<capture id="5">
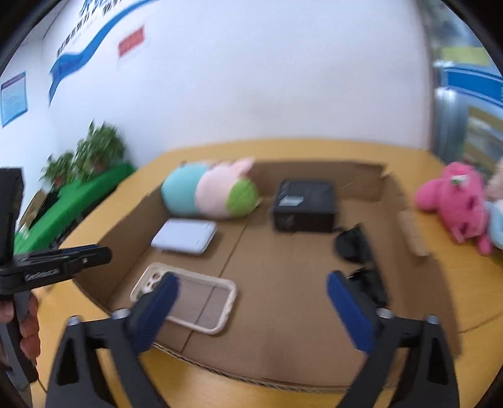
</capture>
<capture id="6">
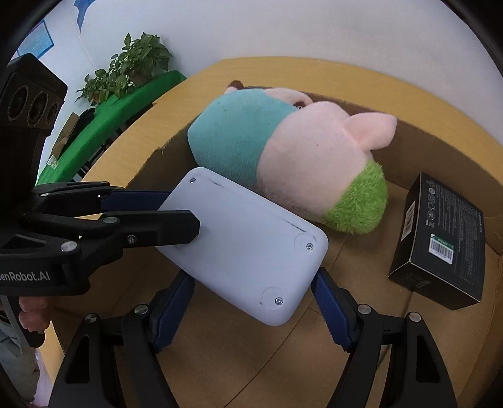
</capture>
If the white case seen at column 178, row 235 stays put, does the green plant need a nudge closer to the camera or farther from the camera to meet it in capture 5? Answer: closer
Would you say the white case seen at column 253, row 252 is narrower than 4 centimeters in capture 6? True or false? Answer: False
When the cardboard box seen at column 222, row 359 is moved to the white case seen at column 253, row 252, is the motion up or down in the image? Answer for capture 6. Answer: up
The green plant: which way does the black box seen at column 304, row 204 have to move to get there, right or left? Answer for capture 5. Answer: left
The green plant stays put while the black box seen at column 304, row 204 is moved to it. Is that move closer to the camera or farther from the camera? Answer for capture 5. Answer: farther
